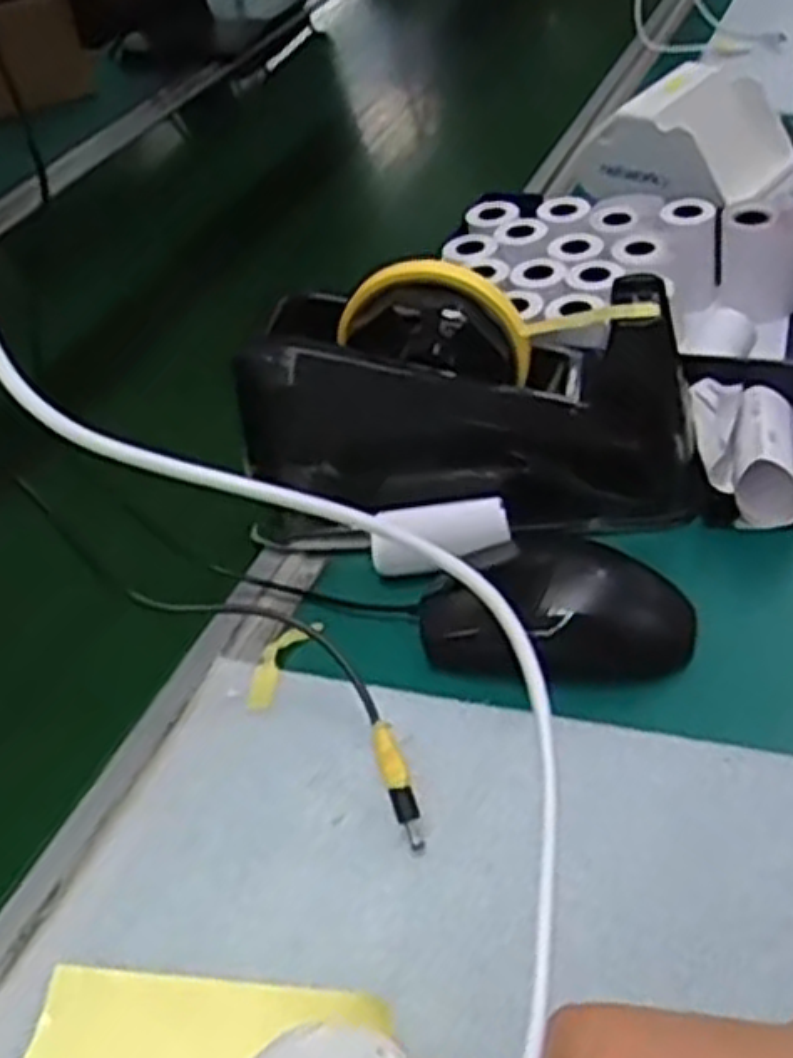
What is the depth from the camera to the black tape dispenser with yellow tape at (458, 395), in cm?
50.6
